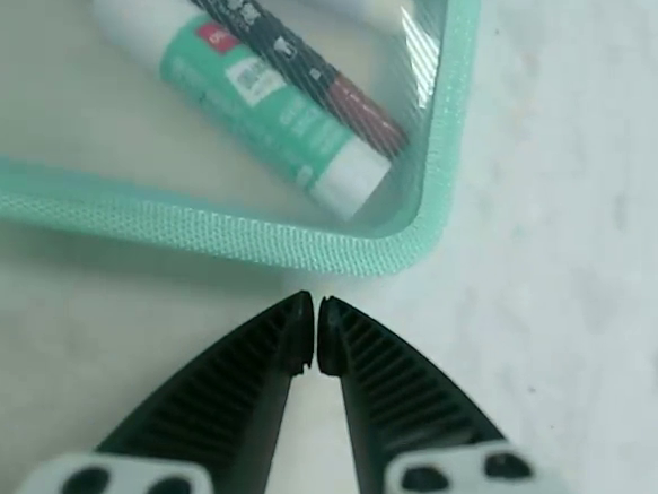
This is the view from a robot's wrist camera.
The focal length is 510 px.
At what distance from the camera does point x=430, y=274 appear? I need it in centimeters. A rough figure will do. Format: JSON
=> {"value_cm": 18}
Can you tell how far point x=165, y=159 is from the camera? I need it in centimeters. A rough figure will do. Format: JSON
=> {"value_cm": 17}
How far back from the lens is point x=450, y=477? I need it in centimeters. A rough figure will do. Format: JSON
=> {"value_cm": 8}
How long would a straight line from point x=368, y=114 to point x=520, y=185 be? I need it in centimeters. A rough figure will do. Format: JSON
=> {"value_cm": 6}
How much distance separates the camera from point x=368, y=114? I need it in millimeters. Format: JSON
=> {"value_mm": 163}
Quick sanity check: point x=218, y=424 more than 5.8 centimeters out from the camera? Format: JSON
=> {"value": true}
